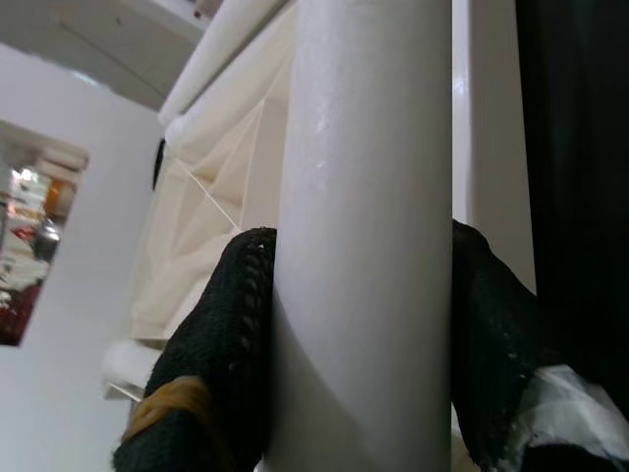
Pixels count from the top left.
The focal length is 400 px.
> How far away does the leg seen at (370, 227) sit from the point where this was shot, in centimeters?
The depth is 6.5 cm.
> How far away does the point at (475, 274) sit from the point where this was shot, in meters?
Roughly 0.068 m from the viewpoint.
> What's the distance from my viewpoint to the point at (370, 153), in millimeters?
Depth: 67 mm.
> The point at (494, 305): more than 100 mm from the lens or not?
Nope.
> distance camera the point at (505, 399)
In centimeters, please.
5.7 cm.
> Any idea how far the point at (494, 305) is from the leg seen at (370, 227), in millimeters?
23 mm
